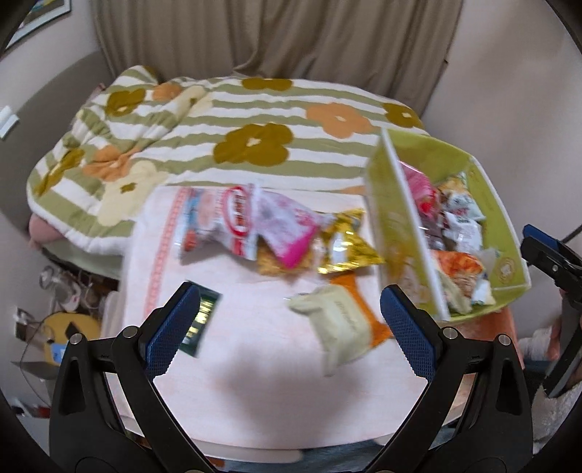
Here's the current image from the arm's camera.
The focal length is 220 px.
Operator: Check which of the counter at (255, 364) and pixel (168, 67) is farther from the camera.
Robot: Pixel (168, 67).
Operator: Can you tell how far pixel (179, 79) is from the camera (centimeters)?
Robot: Around 99.7 cm.
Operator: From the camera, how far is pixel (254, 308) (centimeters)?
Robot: Around 28.7 cm.
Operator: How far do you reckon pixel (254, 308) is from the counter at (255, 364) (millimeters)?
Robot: Around 78 mm.
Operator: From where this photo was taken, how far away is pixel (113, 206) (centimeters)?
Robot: Around 52.1 cm.
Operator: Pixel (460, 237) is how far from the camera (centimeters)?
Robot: Around 29.3 cm.
